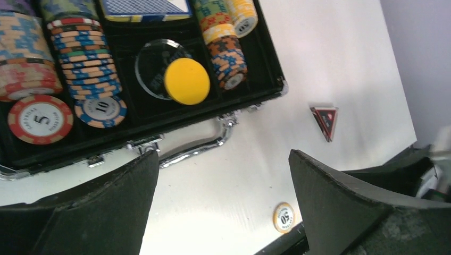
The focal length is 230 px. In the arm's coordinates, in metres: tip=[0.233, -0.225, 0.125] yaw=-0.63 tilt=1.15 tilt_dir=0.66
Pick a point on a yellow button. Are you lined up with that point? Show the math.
Yellow button: pixel (186, 79)
Going straight down, the gripper lands at: (170, 161)
Offset right in the image: about 0.008 m
Offset up in the image: about 0.085 m
Image right, in the arm's axes = (cos(yaw), sin(yaw)) = (cos(-0.63), sin(-0.63)) = (0.808, -0.589)
Image up, in the arm's axes = (-sin(yaw), cos(yaw)) = (0.589, 0.808)
Move = offset right * image right + offset up * image up = 0.008 * (0.808, -0.589) + 0.085 * (0.589, 0.808) = (0.057, 0.064) m
New position = tip + move = (0.233, -0.225) + (0.057, 0.064) = (0.290, -0.161) m
Distance to move = sqrt(0.057^2 + 0.064^2) = 0.086 m
Lined up (within 0.02 m)? 0.086 >= 0.02, so no
